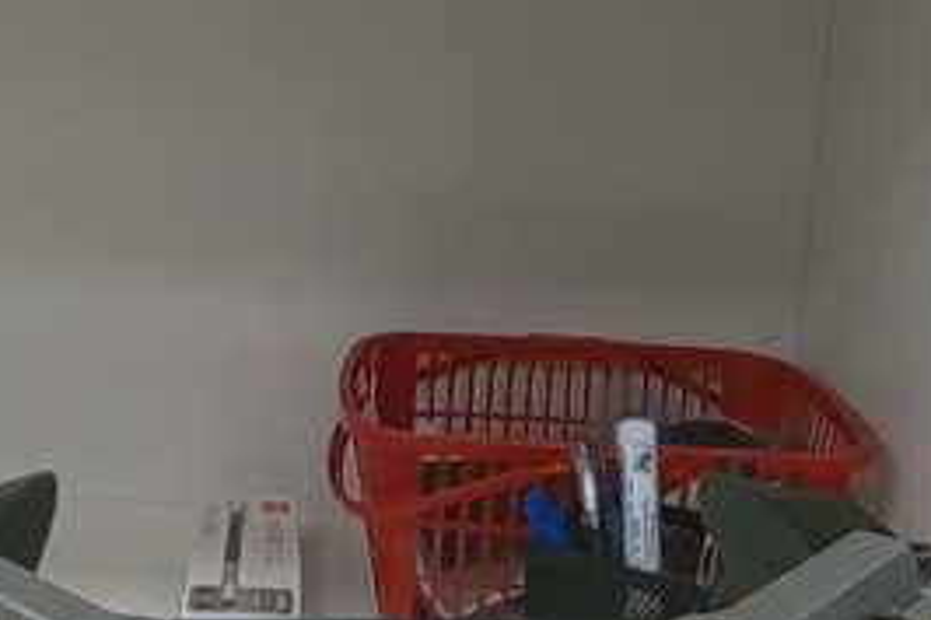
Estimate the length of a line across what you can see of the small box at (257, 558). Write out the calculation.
Real size ≈ 5.5 cm
Endpoints: (190, 558), (299, 558)
Size in the image = 299 - 190 = 109 px
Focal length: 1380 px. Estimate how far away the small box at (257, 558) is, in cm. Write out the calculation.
Depth = focal length × real size / size in the image = 1380 × 5.5 / 109 = 69.6 cm
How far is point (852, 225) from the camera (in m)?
0.71
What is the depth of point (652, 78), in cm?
76.5
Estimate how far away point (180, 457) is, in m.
0.81
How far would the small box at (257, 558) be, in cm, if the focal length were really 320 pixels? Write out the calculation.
Depth = focal length × real size / size in the image = 320 × 5.5 / 109 = 16.1 cm
